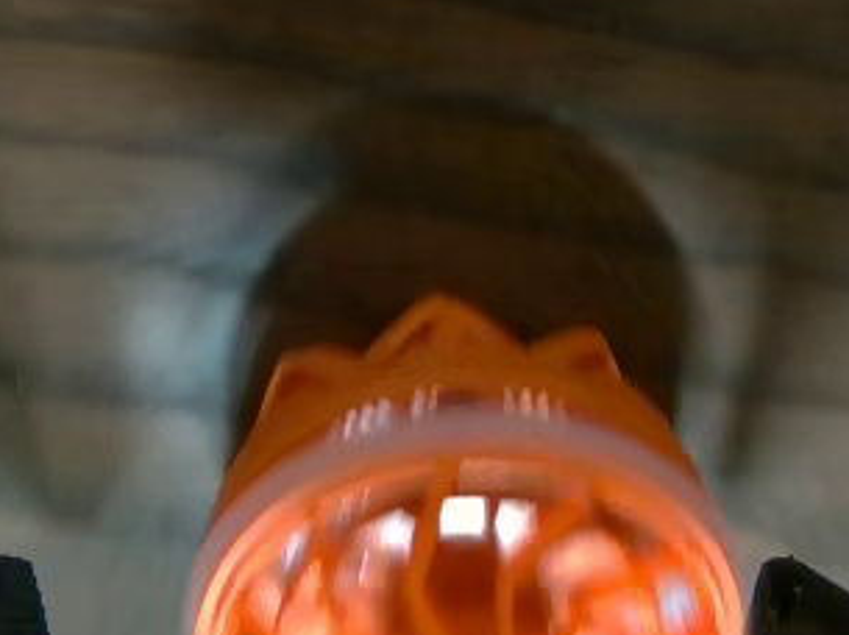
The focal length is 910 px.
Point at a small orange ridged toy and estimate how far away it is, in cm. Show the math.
Pixel: (466, 611)
Endpoints: (204, 543), (722, 543)
Apparent size = 722 − 204 = 518 px
Physical size ≈ 4.2 cm
Depth = focal length × physical size / apparent size = 910 × 4.2 / 518 = 7.4 cm
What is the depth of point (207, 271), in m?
0.09
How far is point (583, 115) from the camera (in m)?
0.08
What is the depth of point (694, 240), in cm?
8.7
